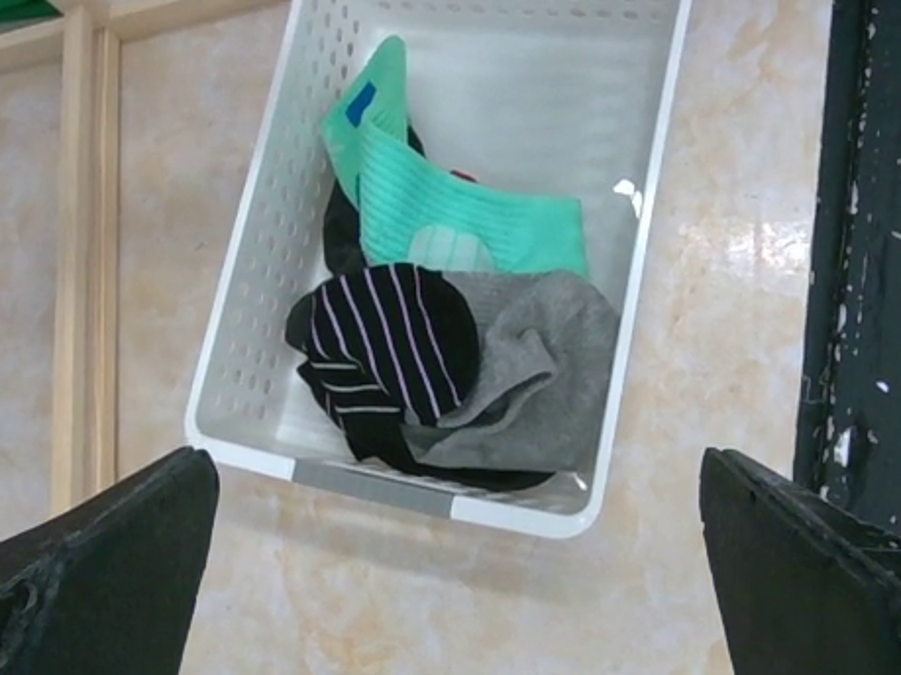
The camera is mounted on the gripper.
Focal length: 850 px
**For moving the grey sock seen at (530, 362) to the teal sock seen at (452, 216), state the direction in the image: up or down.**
up

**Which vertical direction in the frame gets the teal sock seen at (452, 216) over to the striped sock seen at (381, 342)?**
down

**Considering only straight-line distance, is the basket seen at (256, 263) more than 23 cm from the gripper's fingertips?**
yes

